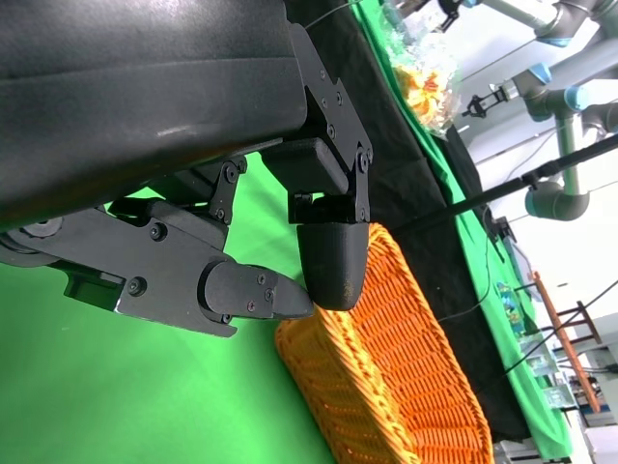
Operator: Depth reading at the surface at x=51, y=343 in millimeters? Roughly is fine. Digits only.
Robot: 189
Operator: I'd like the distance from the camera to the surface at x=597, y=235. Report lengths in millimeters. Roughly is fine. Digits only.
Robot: 1609
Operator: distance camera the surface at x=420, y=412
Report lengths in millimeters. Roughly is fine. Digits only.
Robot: 435
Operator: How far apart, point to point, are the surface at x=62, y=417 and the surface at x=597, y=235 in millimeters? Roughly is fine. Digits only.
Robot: 1958
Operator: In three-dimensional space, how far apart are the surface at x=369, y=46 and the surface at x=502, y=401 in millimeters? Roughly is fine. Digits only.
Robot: 854
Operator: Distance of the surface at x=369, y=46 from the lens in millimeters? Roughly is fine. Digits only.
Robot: 766
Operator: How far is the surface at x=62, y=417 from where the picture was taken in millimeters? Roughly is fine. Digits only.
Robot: 181
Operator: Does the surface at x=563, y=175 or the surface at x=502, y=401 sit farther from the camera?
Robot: surface at x=563, y=175
